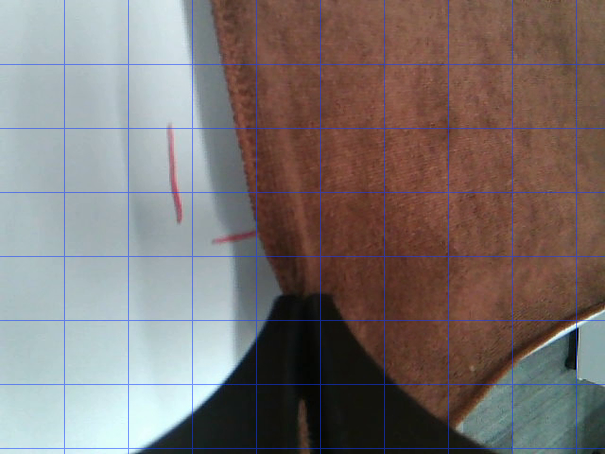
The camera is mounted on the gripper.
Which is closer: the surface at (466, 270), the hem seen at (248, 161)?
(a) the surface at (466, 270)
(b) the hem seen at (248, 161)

b

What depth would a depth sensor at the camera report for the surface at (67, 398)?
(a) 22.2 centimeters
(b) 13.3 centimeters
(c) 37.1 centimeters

b

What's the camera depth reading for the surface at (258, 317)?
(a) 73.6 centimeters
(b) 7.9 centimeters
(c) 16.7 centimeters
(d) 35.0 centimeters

c

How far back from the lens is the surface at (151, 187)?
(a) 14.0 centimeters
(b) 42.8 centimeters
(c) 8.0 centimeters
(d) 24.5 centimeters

a

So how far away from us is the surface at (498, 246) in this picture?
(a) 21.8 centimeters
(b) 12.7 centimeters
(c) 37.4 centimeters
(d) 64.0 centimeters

a

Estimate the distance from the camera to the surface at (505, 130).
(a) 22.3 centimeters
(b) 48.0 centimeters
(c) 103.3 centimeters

a

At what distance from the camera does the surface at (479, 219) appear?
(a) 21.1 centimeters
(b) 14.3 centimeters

a

